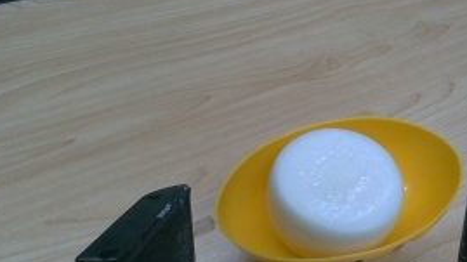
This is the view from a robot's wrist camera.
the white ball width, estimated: 6 centimetres.
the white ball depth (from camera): 17 centimetres.
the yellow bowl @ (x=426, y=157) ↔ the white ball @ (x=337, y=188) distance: 6 centimetres.
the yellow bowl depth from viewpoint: 21 centimetres.
